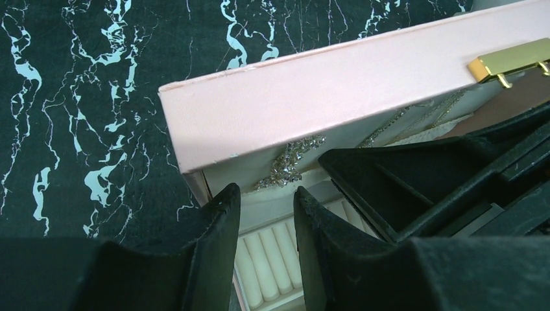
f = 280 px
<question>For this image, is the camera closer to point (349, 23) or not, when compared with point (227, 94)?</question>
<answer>no</answer>
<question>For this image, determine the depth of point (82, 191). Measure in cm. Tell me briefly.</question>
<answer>28.3 cm or so.</answer>
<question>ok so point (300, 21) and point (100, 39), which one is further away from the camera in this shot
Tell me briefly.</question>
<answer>Point (300, 21).</answer>
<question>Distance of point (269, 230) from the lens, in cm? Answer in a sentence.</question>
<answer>I'd say 24.7 cm.</answer>
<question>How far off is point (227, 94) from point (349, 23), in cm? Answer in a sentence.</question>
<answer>That's roughly 33.2 cm.</answer>
